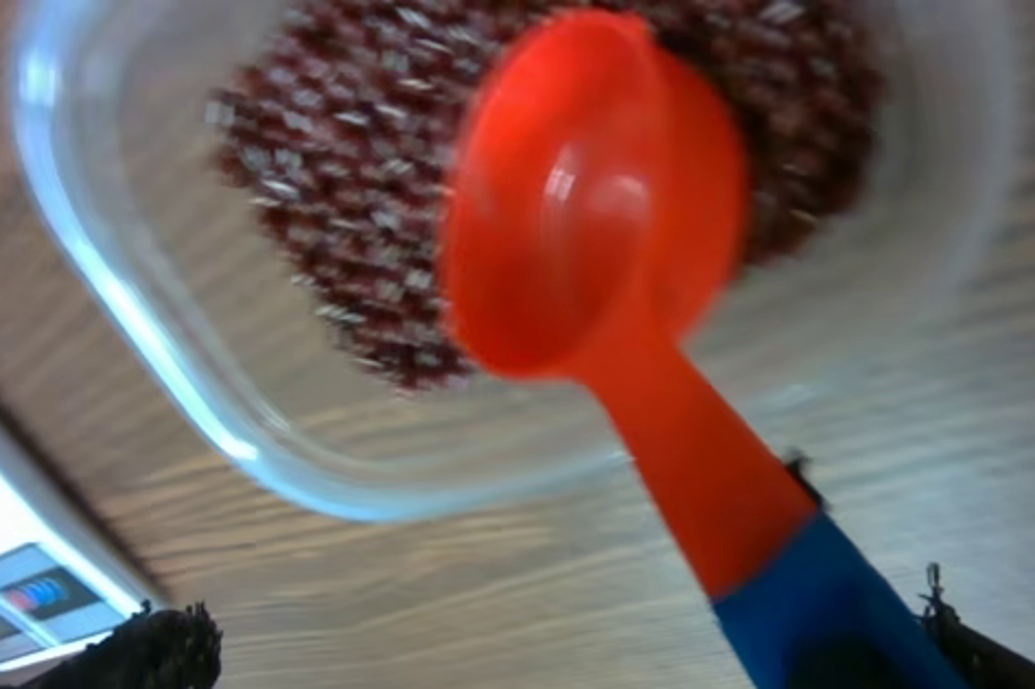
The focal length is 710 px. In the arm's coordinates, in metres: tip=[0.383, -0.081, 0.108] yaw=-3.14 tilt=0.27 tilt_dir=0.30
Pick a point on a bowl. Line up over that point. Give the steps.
Bowl: at (375, 456)
Going straight down, the gripper lands at: (677, 321)
Offset right in the picture ≈ -0.099 m
Offset up in the picture ≈ -0.062 m
Picture right, in the arm's axes = (cos(yaw), sin(yaw)) = (cos(-3.14), sin(-3.14)) = (-1.000, -0.002)
Picture up, in the arm's axes = (-sin(yaw), cos(yaw)) = (0.002, -1.000)
Move = offset right × picture right + offset up × picture up = -0.099 × (-1.000, -0.002) + (-0.062) × (0.002, -1.000) = (0.099, 0.062) m
Goal = tip + move = (0.383, -0.081) + (0.099, 0.062) = (0.482, -0.019) m
Distance to move = √(0.099² + 0.062²) = 0.117 m
Lined up already (within 0.02 m)? 0.117 ≥ 0.02, so no
